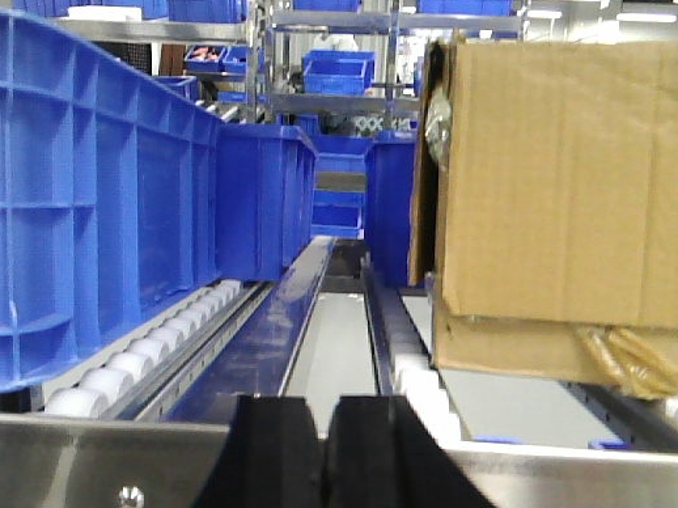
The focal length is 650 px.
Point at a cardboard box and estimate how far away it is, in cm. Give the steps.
Position in the image: (581, 203)
Edge pixels: (575, 45), (575, 379)
Size in the image = 379 − 45 = 334 px
Physical size ≈ 18.8 cm
Depth = focal length × physical size ÷ size in the image = 650 × 18.8 ÷ 334 = 36.6 cm
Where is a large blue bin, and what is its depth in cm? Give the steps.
Position in the image: (265, 197)
Edge pixels: (262, 280), (267, 124)
Size in the image = √((267 − 262)² + (280 − 124)²) = 156 px
Physical size ≈ 17.2 cm
Depth = focal length × physical size ÷ size in the image = 650 × 17.2 ÷ 156 = 71.7 cm
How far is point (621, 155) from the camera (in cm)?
35.8
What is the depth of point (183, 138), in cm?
53.8
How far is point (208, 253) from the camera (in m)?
0.658
